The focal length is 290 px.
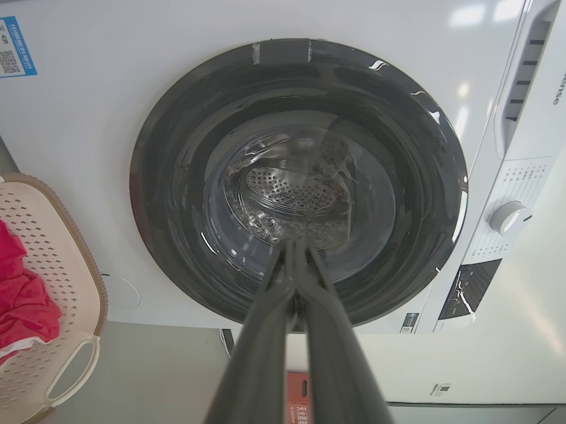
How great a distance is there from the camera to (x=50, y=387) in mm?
447

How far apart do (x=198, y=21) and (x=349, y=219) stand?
365 mm

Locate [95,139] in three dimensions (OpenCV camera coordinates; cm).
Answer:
(-29.6, -11.5, 47.6)

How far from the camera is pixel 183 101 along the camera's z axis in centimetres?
41.0

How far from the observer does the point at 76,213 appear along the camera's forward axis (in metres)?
0.561

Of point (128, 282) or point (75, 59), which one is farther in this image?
point (128, 282)

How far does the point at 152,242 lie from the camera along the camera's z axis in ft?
1.687

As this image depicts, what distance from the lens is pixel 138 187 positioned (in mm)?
478

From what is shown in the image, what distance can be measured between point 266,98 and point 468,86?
286mm

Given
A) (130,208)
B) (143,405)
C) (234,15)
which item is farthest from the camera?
(143,405)

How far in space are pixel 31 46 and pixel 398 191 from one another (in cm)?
54.6

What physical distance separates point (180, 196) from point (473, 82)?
1.546ft

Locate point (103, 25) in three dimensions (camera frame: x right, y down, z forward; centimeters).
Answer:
(-22.1, -23.0, 36.9)

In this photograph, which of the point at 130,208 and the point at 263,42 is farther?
the point at 130,208

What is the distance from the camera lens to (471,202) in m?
0.502

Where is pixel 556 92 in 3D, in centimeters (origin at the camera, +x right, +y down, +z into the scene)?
(41.1, -18.1, 40.8)

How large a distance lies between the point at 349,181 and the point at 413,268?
0.645 ft

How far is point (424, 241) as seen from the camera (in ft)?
1.552

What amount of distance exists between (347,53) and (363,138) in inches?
4.29

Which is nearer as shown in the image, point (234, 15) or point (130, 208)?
point (234, 15)

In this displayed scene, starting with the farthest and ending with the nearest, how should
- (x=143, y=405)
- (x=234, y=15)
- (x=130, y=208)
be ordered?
(x=143, y=405)
(x=130, y=208)
(x=234, y=15)

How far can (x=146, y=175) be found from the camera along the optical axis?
46.8cm

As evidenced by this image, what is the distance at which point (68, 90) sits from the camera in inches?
16.90
